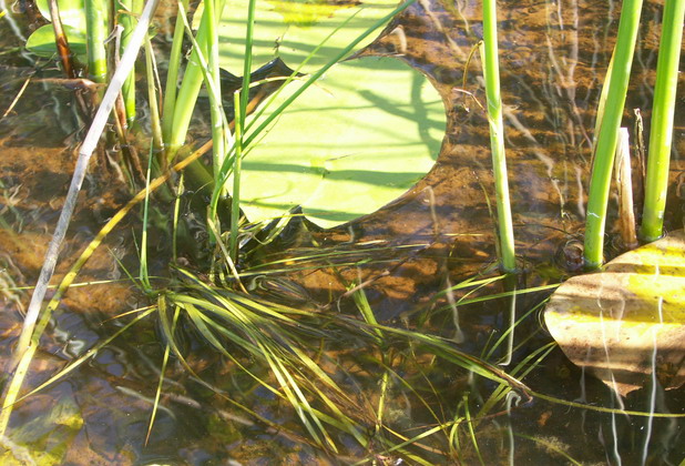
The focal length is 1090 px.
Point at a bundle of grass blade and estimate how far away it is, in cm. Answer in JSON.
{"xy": [264, 346], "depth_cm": 91.5}
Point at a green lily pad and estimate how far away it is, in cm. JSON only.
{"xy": [345, 143], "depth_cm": 108.0}
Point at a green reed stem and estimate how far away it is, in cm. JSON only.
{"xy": [235, 179], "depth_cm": 92.1}
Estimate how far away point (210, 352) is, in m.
0.93
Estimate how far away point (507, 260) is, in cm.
95.2
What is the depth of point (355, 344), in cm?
93.1
